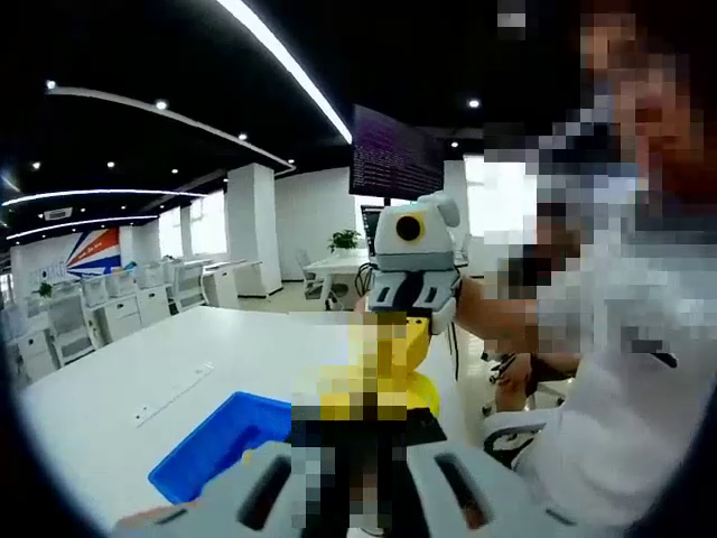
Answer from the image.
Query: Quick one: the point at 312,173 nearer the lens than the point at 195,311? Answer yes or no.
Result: No
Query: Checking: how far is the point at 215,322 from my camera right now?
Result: 0.81 m
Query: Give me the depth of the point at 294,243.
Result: 4.98 m
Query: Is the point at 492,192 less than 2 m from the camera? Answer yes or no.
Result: No
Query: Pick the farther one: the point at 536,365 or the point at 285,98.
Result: The point at 285,98
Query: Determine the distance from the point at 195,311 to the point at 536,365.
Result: 1.57 m
